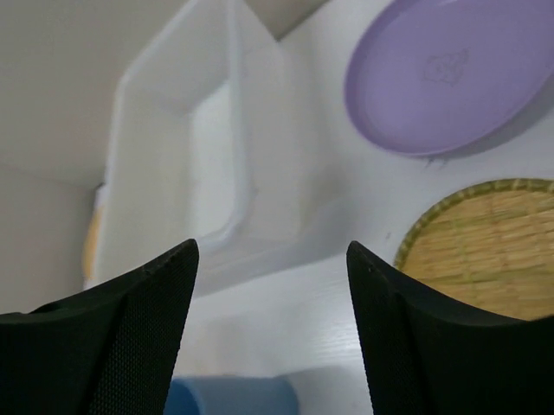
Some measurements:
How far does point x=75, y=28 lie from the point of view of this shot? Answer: 51.0 centimetres
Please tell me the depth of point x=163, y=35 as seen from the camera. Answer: 52.7 centimetres
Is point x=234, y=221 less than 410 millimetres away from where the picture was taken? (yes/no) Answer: yes
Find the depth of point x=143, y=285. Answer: 9.4 centimetres
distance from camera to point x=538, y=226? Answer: 24.3 centimetres
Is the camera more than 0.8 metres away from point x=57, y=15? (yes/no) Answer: no
